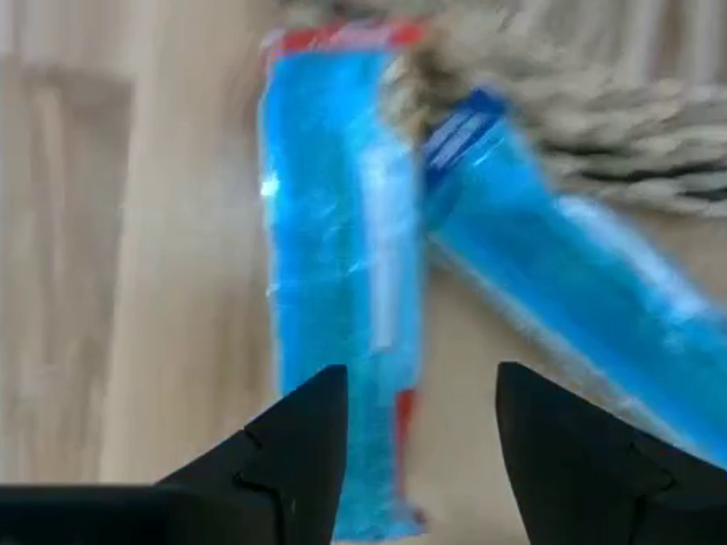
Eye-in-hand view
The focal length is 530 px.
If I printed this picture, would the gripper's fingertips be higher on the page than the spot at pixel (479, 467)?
Yes.

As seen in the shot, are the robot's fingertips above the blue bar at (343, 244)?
No.

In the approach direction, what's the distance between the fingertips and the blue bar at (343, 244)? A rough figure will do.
Roughly 2cm.

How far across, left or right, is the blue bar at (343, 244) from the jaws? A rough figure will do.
Something like 2cm left.

